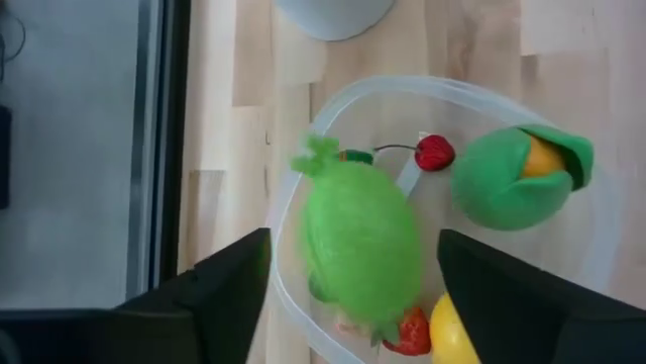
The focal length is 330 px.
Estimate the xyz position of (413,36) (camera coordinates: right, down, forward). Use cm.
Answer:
(7.6, -12.9, 28.3)

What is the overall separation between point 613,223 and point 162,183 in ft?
1.317

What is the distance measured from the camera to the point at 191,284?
6.6cm

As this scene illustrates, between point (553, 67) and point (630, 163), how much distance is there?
8.3cm

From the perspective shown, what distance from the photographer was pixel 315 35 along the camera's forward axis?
31.0 centimetres

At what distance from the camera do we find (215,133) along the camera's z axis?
0.365 metres

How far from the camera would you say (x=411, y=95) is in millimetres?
278

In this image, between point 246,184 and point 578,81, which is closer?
point 578,81

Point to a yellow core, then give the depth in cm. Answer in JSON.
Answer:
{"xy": [543, 159], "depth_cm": 15.9}

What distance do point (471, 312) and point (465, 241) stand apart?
0.063 feet

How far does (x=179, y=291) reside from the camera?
0.064m

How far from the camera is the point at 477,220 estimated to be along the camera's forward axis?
195 millimetres

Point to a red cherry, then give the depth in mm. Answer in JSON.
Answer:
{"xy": [434, 153], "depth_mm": 249}

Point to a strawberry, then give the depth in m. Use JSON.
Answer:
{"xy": [410, 332], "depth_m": 0.235}

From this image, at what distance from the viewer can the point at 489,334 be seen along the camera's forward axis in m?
0.078

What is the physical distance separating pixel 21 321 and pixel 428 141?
24.9 centimetres

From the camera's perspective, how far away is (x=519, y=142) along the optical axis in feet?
0.551

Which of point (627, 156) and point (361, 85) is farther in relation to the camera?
point (361, 85)

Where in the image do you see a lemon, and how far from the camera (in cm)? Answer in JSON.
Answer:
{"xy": [455, 334], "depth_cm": 21.1}

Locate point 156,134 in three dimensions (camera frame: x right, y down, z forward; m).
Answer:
(-0.194, -0.057, 0.373)

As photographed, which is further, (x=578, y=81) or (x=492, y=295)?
(x=578, y=81)
